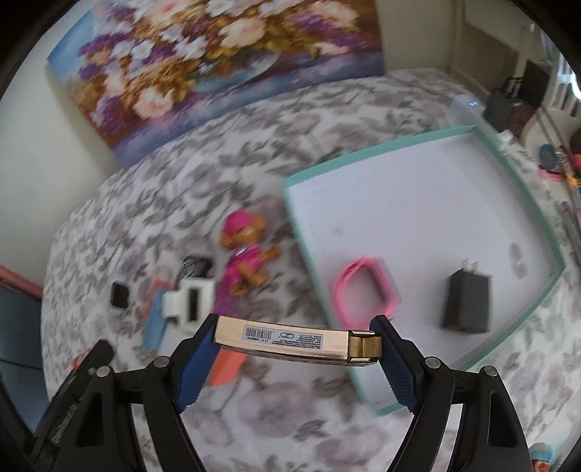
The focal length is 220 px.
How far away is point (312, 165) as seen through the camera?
25.3 cm

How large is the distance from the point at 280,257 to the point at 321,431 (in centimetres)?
17.5

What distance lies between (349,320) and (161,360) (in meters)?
0.14

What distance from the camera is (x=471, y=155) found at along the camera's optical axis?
0.21 m

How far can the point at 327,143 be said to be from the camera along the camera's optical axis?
26.2 cm

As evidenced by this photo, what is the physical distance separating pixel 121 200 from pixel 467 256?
1.816ft

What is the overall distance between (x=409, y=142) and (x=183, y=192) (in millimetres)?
306

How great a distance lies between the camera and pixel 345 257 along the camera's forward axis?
204 millimetres

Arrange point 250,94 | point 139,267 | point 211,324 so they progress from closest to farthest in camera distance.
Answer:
point 211,324 < point 139,267 < point 250,94

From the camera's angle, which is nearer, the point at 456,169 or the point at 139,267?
the point at 456,169

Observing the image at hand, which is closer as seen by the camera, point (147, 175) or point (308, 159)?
point (308, 159)

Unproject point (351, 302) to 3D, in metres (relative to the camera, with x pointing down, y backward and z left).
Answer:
(0.042, -0.189, -0.050)

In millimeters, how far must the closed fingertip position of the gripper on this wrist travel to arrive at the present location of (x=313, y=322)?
70

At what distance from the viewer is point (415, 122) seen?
249mm

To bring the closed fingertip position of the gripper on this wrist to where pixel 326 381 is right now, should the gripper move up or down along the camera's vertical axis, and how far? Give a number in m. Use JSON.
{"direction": "down", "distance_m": 0.073}

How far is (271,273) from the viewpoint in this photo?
218 mm

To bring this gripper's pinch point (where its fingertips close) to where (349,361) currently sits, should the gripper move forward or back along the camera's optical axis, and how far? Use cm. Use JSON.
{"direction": "back", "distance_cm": 4.0}

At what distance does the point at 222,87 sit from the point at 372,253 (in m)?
0.37

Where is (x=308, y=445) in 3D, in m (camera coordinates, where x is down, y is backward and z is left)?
(0.176, -0.151, -0.013)

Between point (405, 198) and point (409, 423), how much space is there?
22.4cm

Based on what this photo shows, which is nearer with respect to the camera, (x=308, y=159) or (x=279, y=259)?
(x=279, y=259)

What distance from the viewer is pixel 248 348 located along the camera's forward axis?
9.1 centimetres

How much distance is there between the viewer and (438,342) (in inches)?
6.24

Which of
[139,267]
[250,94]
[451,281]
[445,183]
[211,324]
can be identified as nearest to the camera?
[211,324]

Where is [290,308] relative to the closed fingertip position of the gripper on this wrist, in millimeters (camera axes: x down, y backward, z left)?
(13, -73, 5)

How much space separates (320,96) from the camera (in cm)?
30.7

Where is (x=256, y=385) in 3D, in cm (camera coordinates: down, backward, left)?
(12.2, -18.2, 3.6)
